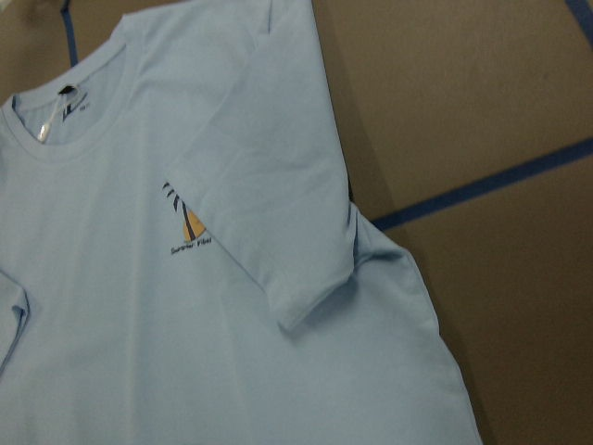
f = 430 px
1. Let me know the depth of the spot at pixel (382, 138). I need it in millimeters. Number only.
298
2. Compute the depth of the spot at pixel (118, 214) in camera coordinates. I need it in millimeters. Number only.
381
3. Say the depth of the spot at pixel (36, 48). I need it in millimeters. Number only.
467
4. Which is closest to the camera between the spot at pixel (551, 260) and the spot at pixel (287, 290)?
spot at pixel (551, 260)
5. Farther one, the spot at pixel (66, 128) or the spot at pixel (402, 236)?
spot at pixel (66, 128)
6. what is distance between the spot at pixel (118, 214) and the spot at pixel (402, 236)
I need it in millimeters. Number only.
250
